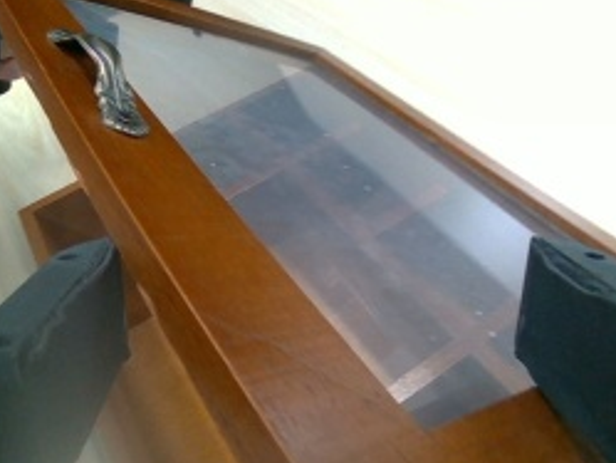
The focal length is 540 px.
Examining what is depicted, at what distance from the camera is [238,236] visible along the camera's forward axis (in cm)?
10.0

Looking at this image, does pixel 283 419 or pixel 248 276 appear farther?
pixel 248 276

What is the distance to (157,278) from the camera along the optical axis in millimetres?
85

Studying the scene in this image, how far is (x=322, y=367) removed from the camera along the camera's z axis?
8.0 cm

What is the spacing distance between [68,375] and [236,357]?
2.4cm

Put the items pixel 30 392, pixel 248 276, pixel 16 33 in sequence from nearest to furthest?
pixel 30 392 → pixel 248 276 → pixel 16 33

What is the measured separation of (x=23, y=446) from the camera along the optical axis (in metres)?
0.065

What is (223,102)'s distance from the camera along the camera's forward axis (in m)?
0.223

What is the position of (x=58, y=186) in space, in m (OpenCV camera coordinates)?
(-0.179, -0.032, 0.373)

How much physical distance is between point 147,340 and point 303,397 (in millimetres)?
214

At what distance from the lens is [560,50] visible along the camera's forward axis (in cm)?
40.4

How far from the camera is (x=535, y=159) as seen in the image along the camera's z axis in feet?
1.083

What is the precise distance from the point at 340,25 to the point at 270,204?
0.342m

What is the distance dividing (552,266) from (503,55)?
0.361 m

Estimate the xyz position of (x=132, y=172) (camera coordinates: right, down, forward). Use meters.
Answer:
(-0.035, -0.012, 0.104)

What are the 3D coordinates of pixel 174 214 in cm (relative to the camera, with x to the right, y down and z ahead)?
(-2.4, -0.3, 9.6)

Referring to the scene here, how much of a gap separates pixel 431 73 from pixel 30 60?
0.314m

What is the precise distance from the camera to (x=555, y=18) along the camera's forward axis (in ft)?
1.423

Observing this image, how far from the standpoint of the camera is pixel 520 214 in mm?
253

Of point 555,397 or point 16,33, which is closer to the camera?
point 555,397

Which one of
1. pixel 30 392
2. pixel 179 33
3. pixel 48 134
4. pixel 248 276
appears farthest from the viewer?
pixel 48 134

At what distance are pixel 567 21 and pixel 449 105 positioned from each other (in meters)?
0.141

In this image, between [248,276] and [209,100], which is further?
[209,100]
